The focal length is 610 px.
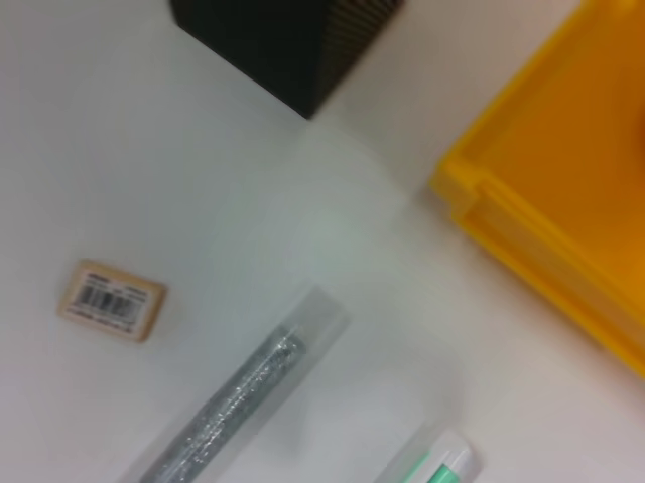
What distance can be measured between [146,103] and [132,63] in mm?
18

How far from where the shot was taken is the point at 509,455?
0.779ft

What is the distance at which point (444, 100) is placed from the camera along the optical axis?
0.26 meters

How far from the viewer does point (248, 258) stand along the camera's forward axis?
24.1 centimetres

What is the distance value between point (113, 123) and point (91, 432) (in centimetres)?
11.9

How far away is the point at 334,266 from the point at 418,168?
0.179 feet

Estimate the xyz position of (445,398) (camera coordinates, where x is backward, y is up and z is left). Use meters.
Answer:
(-0.238, -0.061, -0.045)

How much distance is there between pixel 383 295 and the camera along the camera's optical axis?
24.3 cm

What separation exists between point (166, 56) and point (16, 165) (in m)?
0.07

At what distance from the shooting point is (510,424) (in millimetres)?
239

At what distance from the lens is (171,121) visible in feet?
0.81

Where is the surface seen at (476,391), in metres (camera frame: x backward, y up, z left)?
(-0.240, -0.058, -0.057)

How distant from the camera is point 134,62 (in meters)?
0.25

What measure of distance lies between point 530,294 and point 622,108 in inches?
3.57

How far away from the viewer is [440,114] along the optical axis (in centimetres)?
25.9

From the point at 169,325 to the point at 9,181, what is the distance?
0.274 ft

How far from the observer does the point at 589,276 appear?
197 millimetres

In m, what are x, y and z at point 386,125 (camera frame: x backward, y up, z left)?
(-0.256, 0.049, -0.024)
